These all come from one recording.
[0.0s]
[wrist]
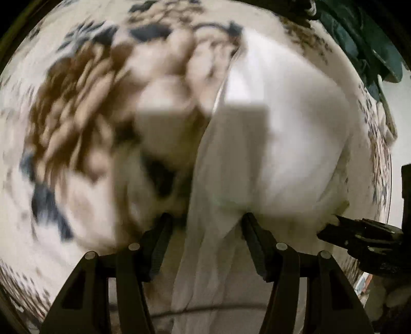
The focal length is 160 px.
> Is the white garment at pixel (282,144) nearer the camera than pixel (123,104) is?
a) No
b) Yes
a
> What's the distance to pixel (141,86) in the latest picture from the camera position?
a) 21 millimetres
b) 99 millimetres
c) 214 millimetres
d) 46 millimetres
b
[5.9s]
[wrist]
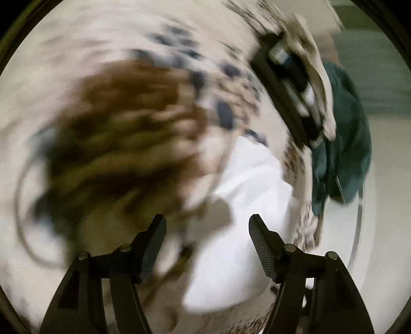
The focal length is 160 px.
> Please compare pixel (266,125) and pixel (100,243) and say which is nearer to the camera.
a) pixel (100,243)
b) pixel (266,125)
a
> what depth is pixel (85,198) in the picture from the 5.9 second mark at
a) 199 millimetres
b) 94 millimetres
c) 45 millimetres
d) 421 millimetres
b
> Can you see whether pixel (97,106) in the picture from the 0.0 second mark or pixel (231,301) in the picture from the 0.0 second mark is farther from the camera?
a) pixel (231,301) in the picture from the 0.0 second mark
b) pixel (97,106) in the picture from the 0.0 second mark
a
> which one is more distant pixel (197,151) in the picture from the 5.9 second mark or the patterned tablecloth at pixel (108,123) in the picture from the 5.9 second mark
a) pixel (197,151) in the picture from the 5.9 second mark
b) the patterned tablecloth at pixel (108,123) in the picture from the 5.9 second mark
a
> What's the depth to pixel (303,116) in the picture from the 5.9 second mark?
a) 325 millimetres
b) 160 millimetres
a
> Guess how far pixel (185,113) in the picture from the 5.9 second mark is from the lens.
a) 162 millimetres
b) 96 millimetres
a
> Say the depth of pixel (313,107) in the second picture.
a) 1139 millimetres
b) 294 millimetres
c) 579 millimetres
b
